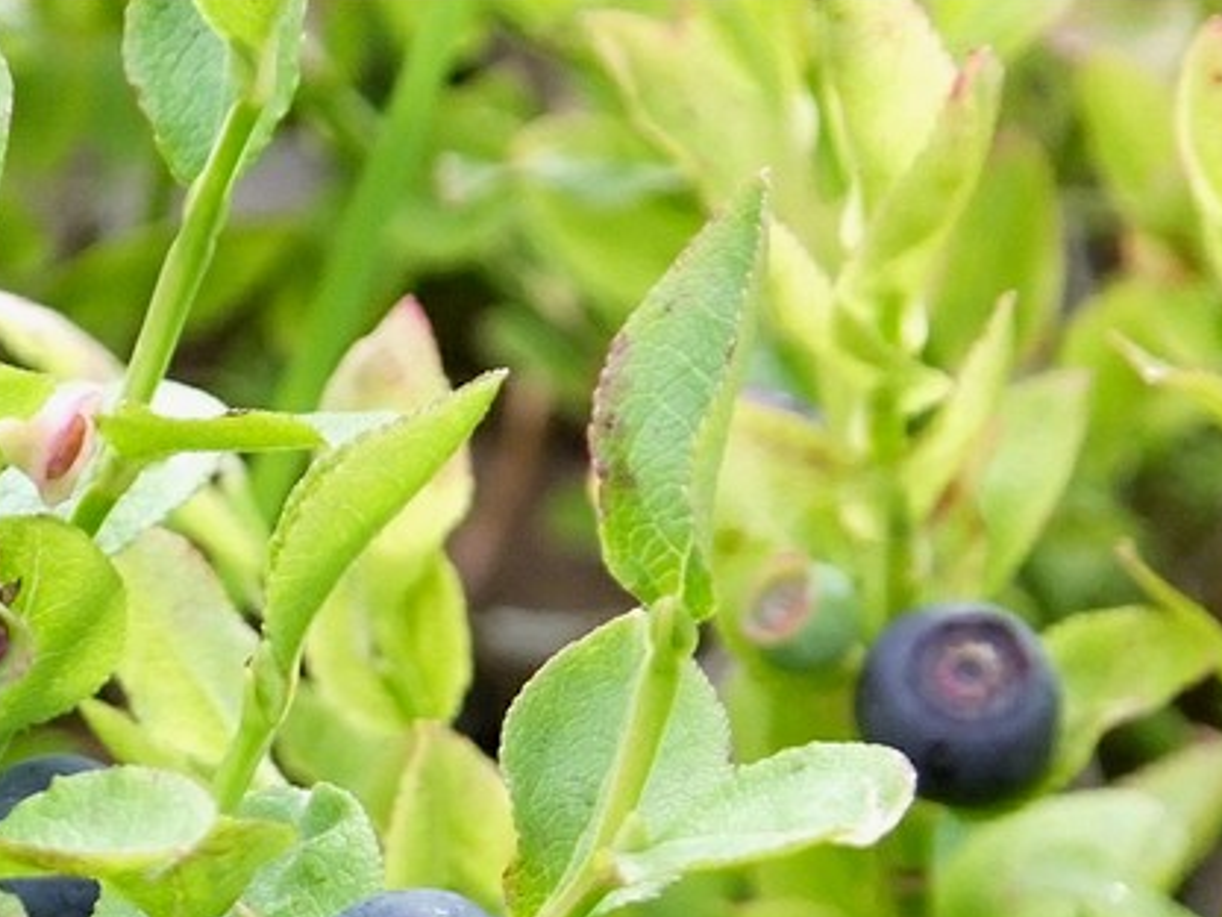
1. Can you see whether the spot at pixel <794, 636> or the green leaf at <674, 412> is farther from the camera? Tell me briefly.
The spot at pixel <794, 636> is farther.
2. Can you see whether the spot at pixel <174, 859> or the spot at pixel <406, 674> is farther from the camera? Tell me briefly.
The spot at pixel <406, 674> is farther.
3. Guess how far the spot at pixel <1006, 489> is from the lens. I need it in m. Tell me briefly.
Approximately 0.223 metres.
